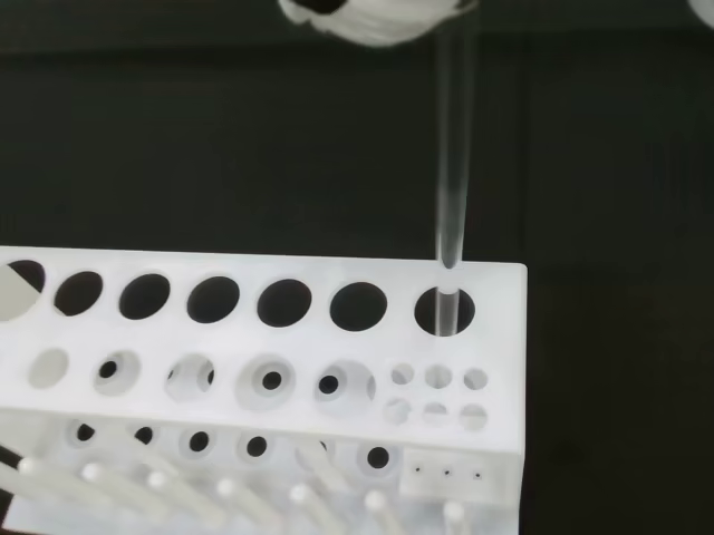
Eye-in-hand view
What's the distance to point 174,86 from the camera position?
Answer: 46.6 cm
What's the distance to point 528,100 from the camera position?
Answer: 41.0 cm
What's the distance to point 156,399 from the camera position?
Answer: 24.6 cm
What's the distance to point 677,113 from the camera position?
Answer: 38.8 cm
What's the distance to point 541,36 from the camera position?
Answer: 43.7 cm
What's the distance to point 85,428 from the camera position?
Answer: 34.3 cm
